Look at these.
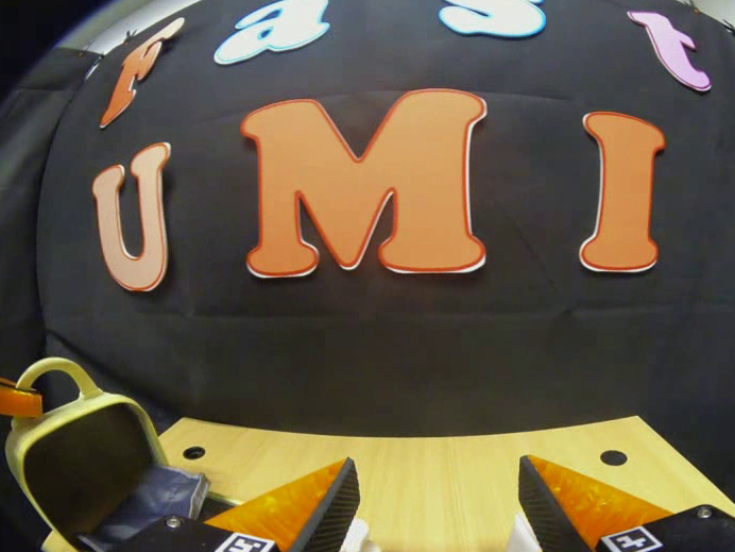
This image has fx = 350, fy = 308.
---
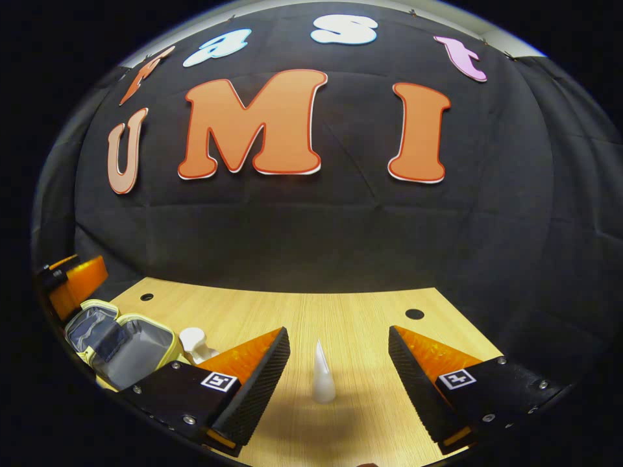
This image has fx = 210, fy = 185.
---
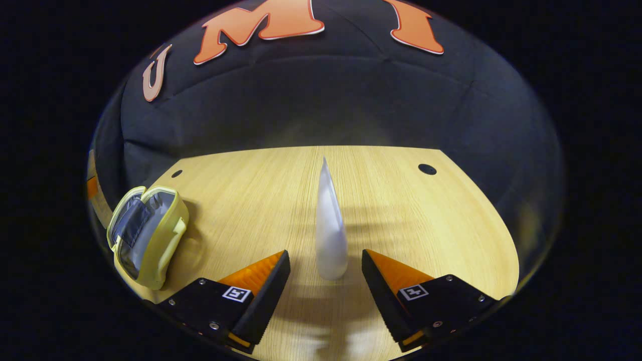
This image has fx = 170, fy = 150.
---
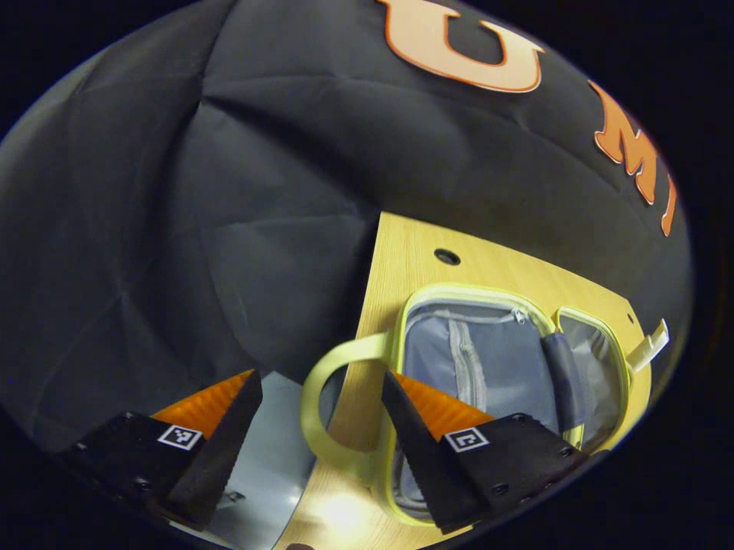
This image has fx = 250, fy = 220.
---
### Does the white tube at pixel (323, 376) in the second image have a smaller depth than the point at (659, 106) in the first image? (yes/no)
yes

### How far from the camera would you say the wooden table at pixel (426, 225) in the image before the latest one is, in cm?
24.2 centimeters

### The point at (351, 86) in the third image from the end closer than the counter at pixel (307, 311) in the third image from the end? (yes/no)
yes

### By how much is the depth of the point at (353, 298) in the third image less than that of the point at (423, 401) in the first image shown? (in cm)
41.6 centimeters

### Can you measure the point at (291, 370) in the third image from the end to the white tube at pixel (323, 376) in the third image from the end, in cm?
15.3 centimeters

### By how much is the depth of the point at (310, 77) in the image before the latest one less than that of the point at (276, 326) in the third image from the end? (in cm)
15.4 centimeters

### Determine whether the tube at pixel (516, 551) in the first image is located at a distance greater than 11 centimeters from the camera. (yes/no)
yes

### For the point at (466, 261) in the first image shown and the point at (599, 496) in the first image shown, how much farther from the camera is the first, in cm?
40.5 centimeters

